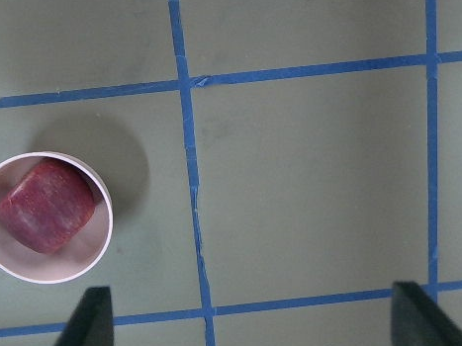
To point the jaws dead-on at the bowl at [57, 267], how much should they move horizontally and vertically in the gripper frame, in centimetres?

left: 15.6; down: 9.2

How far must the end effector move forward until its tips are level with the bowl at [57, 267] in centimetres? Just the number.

24.4

